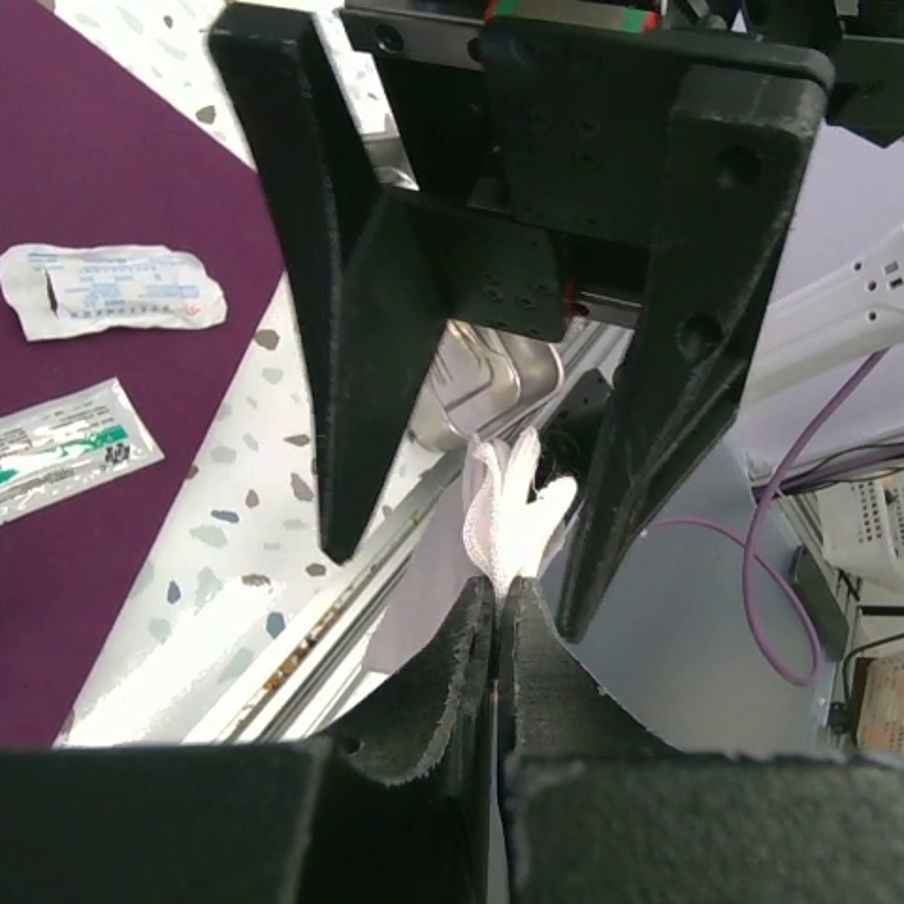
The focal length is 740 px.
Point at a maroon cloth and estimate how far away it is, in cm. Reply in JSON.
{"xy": [55, 149], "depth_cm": 40.1}
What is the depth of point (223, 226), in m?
0.468
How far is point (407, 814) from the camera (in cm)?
4.6
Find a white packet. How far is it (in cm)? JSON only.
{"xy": [0, 469], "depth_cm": 33.6}
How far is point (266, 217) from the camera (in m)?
0.496
